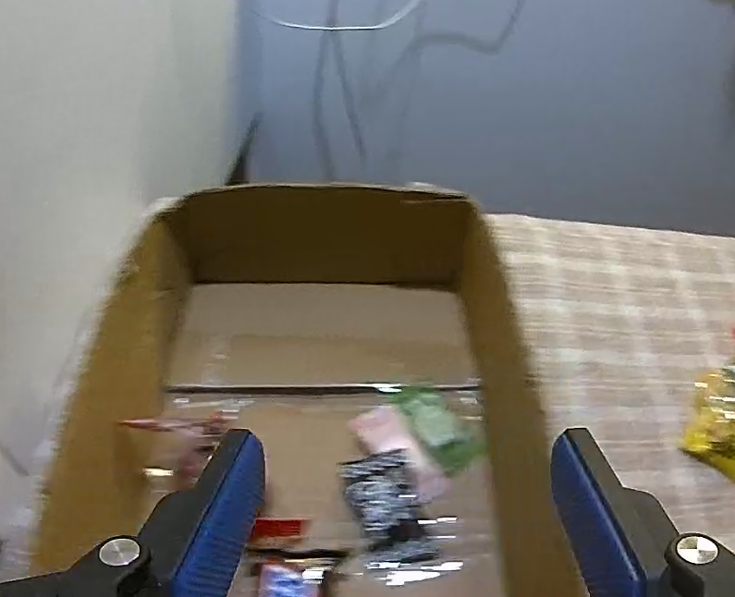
lens-to-tabletop at 642,307 distance ... 32.5 centimetres
range delta pixel 184,262 minus the cardboard box at 503,344 ... 6.5 centimetres
pixel 691,388 vs pixel 585,535 depth delta ... 19.2 centimetres
